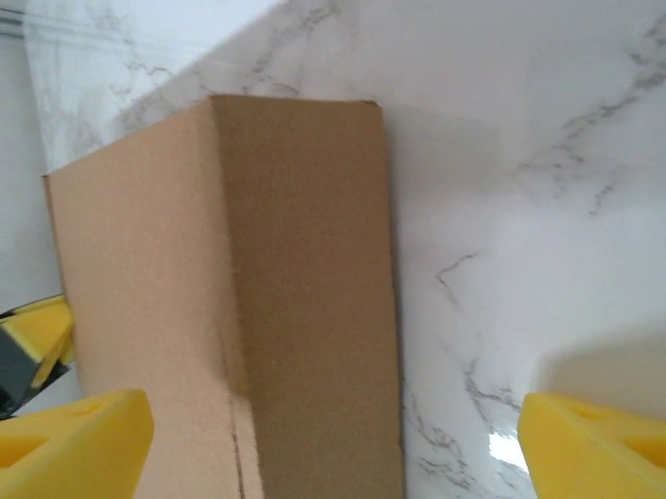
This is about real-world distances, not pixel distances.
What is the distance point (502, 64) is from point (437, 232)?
4.2 cm

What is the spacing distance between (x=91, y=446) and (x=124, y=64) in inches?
11.14

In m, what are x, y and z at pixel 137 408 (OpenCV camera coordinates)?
(-0.043, 0.034, 0.089)

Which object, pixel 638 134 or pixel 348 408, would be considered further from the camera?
pixel 348 408

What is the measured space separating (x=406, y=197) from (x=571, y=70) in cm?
4.9

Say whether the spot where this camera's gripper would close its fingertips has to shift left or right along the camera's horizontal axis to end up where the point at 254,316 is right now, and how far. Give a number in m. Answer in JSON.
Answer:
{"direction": "left", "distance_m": 0.019}

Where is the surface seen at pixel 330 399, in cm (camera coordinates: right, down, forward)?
(-0.1, 3.9, 11.0)

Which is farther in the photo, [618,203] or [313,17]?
[313,17]

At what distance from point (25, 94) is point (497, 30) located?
78.0 centimetres

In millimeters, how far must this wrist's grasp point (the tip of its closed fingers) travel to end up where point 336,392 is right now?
18

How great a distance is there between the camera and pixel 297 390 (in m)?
0.103

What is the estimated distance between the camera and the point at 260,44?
157 mm

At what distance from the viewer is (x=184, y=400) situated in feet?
0.433

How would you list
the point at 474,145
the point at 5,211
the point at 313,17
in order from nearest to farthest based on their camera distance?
the point at 474,145, the point at 313,17, the point at 5,211

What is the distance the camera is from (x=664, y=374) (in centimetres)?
7.7

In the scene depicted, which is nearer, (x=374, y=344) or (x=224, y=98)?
(x=224, y=98)

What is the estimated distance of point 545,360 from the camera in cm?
9.3

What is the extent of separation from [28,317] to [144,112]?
0.160 metres

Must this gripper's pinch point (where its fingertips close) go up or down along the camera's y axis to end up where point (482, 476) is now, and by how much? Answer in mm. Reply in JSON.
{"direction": "down", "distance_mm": 25}

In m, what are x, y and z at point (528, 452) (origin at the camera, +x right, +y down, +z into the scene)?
(0.043, 0.045, 0.090)

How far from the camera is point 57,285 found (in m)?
0.666

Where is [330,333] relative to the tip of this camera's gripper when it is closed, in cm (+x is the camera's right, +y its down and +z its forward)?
(-0.1, -1.5, 1.4)

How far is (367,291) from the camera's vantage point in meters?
0.114

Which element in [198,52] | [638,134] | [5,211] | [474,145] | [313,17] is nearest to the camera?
[638,134]

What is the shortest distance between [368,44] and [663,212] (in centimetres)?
8.5

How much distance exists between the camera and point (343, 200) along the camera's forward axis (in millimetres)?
106

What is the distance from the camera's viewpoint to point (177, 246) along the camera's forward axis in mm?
114
